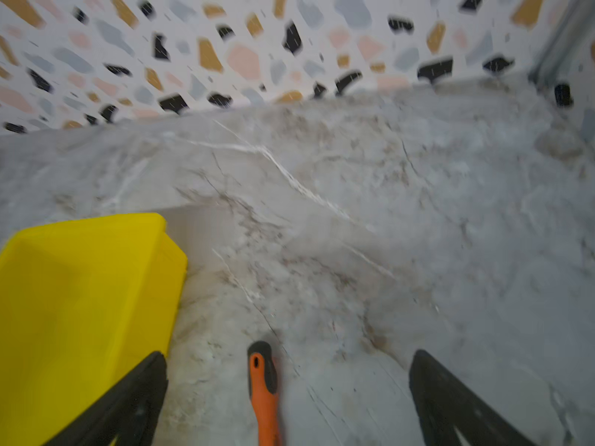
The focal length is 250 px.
Query: Need to know the nearer one: the bin located at (52, 309) or the orange handle located at (263, 390). Use a full sentence.
Result: The nearer to the camera, of the bin located at (52, 309) and the orange handle located at (263, 390), is the orange handle.
Query: Need depth of the point at (180, 218) from the camera. I need it in mm. Use a full sentence.
Result: Relative to the camera, the point at (180, 218) sits at a depth of 343 mm.
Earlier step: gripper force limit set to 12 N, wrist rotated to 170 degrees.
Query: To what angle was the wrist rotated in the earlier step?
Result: The wrist was rotated to 170 degrees.
Query: What's the camera's distance to the point at (15, 365) (mm)? Use a full sentence.
Result: From the viewpoint of this photo, the point at (15, 365) is 243 mm away.
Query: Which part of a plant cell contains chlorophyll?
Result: The chloroplast
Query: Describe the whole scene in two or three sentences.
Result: A grey, marble-patterned surface with pale veins fills most of the view, with a speckled terrazzo-style pattern behind it. A yellow plastic bin sits on the left, and a slim orange object with a black end lies near the bottom. Two dark gripper fingers reach in from the bottom edge.
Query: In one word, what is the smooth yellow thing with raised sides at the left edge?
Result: Bin
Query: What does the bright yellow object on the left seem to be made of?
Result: It seems to be made of plastic.
